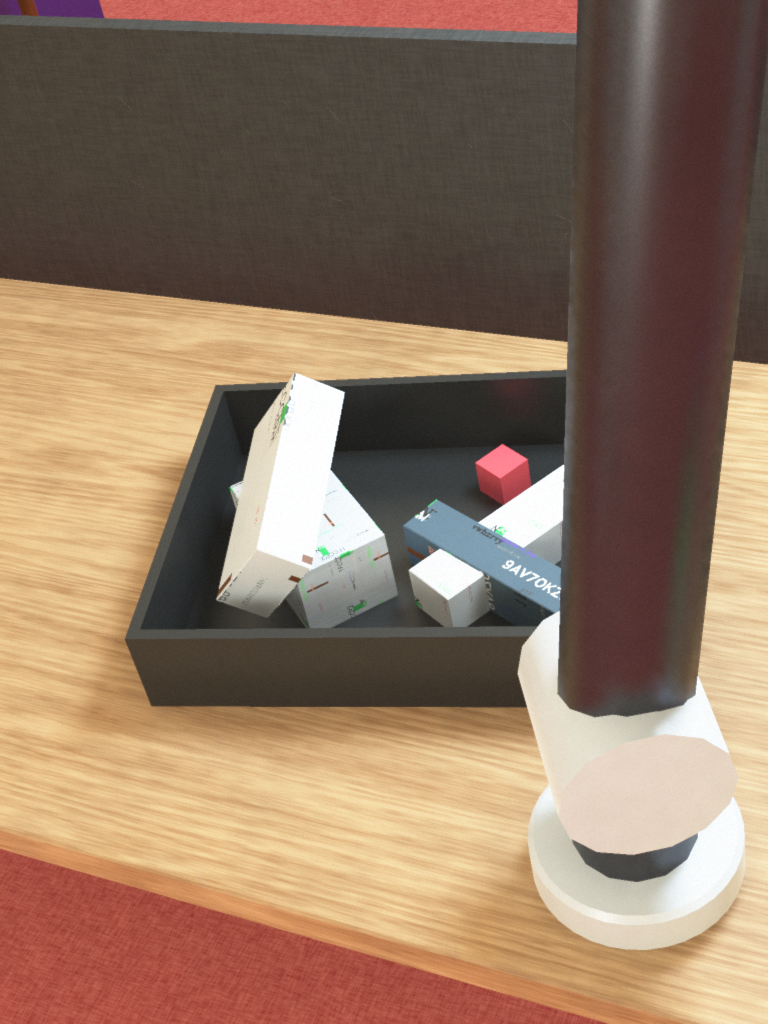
Prompt: I'd like to know how much farther the spot at pixel <330, 390> is than the spot at pixel <590, 867> from where the camera is. [metres] Answer in a sentence.
Response: The spot at pixel <330, 390> is farther from the camera than the spot at pixel <590, 867> by 0.25 m.

Prompt: I want to know how far the box located at <281, 497> is from the camera. [metres] Answer in a sentence.
Response: Seen from the camera, the box located at <281, 497> lies at a depth of 1.18 m.

Prompt: Report the depth value at the spot at pixel <462, 634>. [metres] Answer in a sentence.
Response: The camera sees the spot at pixel <462, 634> at a depth of 1.11 m.

Prompt: Check whether the distance from the camera to the cube located at <503, 474> exceeds 0.67 m.
Response: yes

